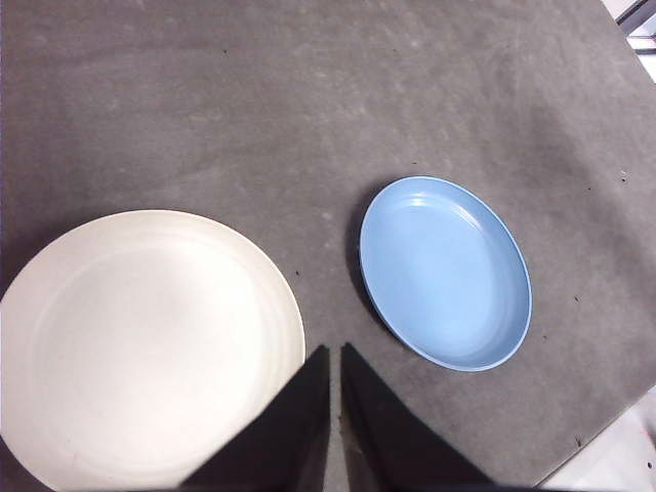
Work out which of the blue plate at (445, 272) and the white plate at (154, 327) is closer to the camera.
The white plate.
How far from the white plate at (154, 327) is the blue plate at (445, 272)? Report lengths in m. Round it.
0.28 meters.
Please work out how wide the blue plate at (445, 272) is. Report lengths in m. Round it.
0.20 meters.
